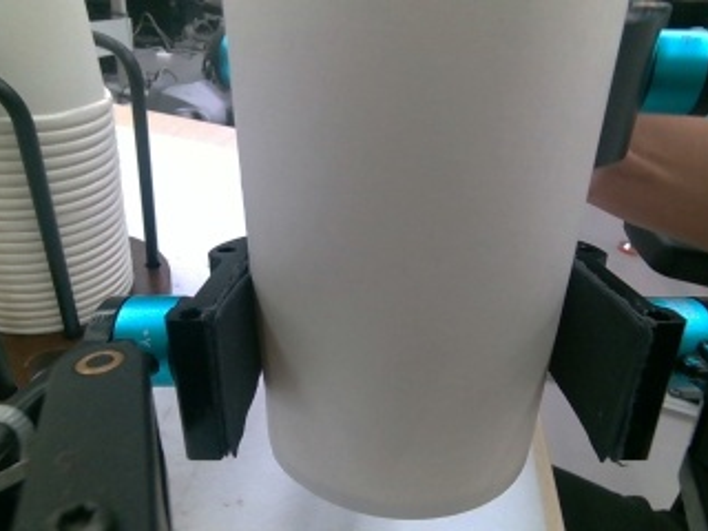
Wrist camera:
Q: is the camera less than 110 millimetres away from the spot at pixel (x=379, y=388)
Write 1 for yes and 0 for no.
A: 1
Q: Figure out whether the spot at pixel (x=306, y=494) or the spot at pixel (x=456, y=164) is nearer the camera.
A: The spot at pixel (x=456, y=164).
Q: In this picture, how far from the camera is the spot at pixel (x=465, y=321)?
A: Approximately 74 millimetres.
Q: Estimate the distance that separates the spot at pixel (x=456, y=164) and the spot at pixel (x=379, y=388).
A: Approximately 38 millimetres.
